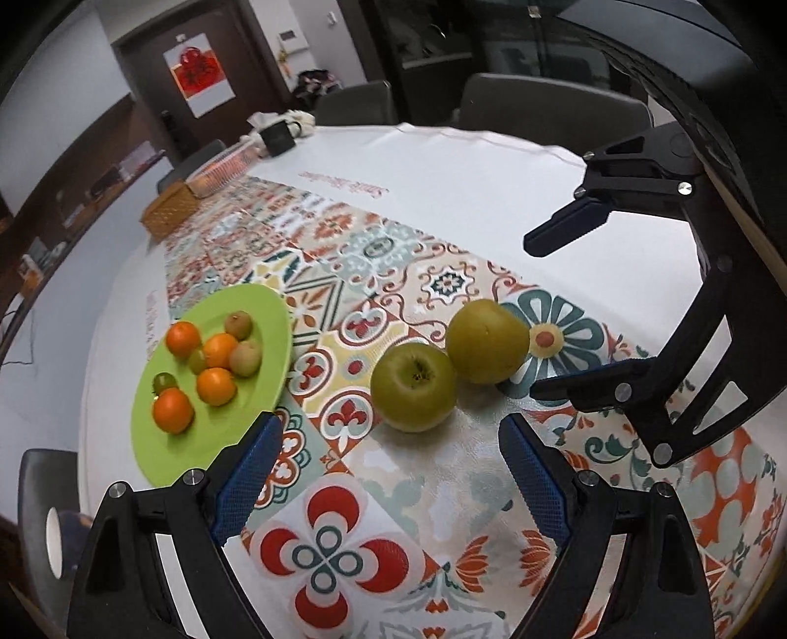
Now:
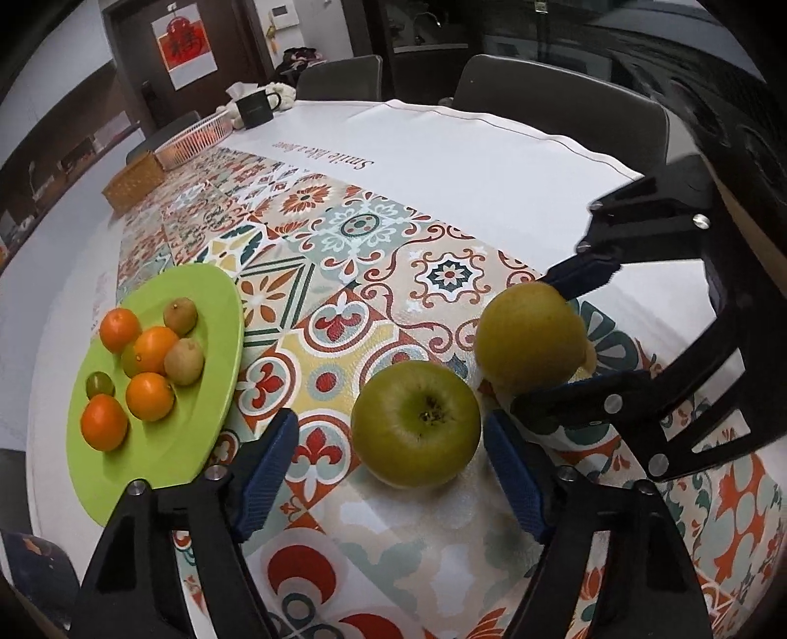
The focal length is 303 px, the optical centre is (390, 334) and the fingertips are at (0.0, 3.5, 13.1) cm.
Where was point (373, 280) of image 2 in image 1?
[389, 291]
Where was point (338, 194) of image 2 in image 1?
[360, 222]
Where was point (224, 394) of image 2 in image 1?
[278, 381]
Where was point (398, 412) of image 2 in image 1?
[398, 373]
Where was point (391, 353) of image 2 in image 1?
[403, 344]
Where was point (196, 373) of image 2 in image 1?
[255, 366]
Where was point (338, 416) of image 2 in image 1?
[364, 390]
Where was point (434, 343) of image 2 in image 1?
[434, 335]
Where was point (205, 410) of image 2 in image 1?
[262, 394]
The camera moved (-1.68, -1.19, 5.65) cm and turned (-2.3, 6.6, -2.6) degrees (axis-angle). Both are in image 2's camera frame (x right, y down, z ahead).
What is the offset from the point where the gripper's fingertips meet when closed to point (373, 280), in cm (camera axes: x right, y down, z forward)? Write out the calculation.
Match in image 1: (389, 291)
Lens distortion: small
Without the rotation = (389, 291) rotated by (2.3, -6.6, 2.6) degrees = (356, 277)
Disparity in x = 356 - 373 = -17 px
Pixels from centre = 356 - 390 = -34 px
Depth = (focal length × move right - pixels from centre × move ahead) / disparity = (303 × (-1.68) - (-34) × 5.65) / (-17) = (-509.04 - (-192.1)) / (-17) = -316.94 / (-17) = 18.6 cm
Right of the camera = (x - centre x) × depth / focal length = (373 - 390) × 18.6 / 303 = -1.0 cm
Down from the camera = (y - centre y) × depth / focal length = (280 - 334) × 18.6 / 303 = -3.3 cm
Offset = (right, down, depth) - fingertips = (-1.0, -3.3, 18.6) - (0.0, 3.5, 13.1) = (-1.0, -6.8, 5.5) cm
Would closing now pinch that exact spot? no
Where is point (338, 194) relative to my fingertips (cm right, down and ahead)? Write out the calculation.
Match in image 1: (360, 222)
Lens distortion: too large to triangulate
Estimated depth ≈ 26.8 cm
Right of the camera ≈ -5.0 cm
Down from the camera ≈ -13.5 cm
Offset = (right, down, depth) - fingertips = (-5.0, -13.5, 26.8) - (0.0, 3.5, 13.1) = (-5.0, -17.0, 13.7) cm
Would closing now pinch that exact spot? no
